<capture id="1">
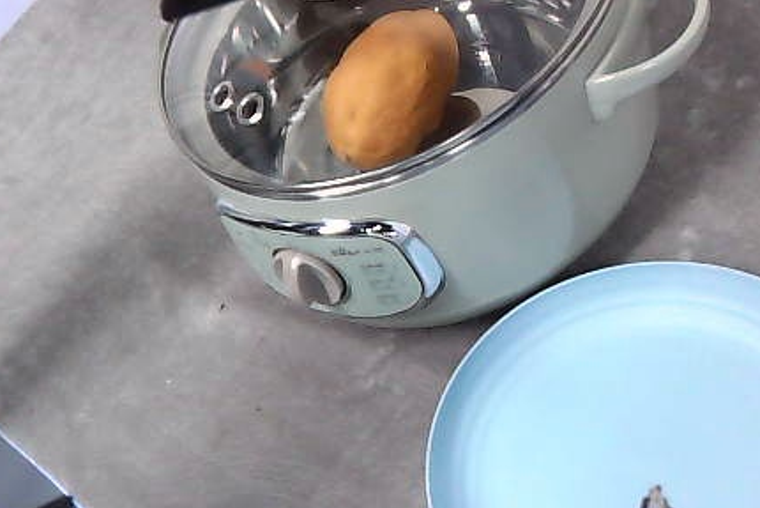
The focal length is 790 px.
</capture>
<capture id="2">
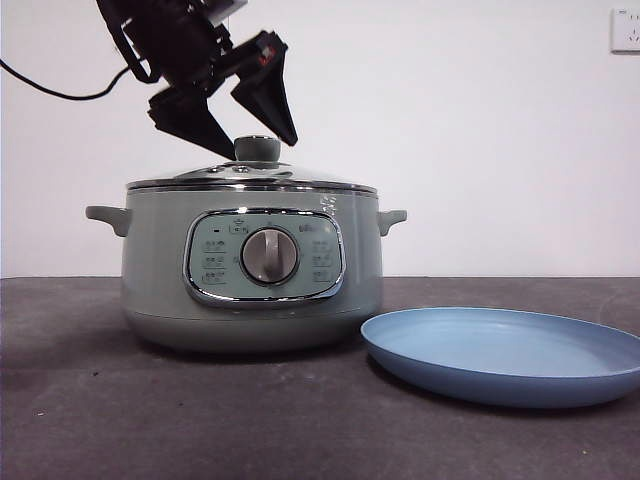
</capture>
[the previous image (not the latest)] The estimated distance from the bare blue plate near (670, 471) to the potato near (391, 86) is 0.24 m.
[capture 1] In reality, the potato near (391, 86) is 0.06 m wide.
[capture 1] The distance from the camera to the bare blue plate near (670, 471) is 0.37 m.
